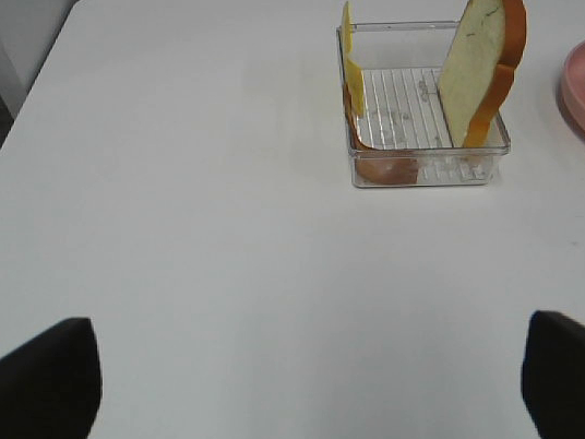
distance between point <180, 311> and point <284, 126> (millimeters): 218
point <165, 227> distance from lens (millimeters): 451
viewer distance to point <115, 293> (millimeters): 411
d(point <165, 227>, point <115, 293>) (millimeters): 68
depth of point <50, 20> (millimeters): 637
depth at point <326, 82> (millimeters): 572
